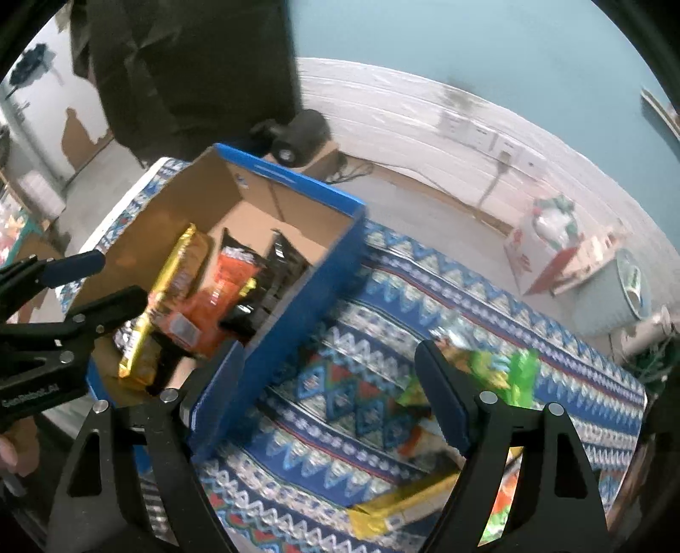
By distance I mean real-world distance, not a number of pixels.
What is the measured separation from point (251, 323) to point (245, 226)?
0.19 meters

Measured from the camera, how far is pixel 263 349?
0.19 m

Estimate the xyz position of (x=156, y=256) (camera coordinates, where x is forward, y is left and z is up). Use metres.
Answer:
(0.299, 0.234, 0.026)

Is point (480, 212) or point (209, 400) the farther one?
point (480, 212)

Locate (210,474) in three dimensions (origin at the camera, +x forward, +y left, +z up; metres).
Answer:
(0.206, 0.133, -0.220)

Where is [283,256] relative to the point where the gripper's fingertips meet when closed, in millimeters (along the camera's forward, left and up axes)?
(116, 45, 55)

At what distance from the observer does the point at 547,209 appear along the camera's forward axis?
0.52 meters

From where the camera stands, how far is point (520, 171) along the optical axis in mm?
592

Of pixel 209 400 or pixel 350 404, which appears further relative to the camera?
pixel 350 404

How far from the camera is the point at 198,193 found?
0.31 meters

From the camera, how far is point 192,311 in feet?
0.76

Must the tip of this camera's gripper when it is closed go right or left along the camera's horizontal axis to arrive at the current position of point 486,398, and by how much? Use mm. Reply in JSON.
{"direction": "right", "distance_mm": 49}

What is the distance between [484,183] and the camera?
0.71 metres

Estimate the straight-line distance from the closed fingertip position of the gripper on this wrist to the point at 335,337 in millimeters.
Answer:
150

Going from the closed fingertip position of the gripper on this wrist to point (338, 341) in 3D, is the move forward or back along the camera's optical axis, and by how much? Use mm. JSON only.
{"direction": "forward", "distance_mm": 143}

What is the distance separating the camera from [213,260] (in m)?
0.34

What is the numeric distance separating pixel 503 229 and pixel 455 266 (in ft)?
2.26

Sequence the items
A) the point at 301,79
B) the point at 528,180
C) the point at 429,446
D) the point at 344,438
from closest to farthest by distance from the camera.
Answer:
the point at 429,446, the point at 344,438, the point at 528,180, the point at 301,79

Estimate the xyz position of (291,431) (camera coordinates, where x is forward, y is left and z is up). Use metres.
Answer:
(0.227, 0.038, -0.155)

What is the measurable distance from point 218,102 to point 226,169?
1.472 ft

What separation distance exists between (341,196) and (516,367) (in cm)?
22.5

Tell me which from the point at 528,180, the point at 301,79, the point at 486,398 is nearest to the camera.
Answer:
the point at 486,398

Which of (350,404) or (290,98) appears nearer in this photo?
(350,404)

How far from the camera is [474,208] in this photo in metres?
0.81

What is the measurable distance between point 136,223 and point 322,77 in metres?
0.79

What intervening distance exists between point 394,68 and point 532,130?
433 millimetres

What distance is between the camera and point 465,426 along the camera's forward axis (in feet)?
0.20
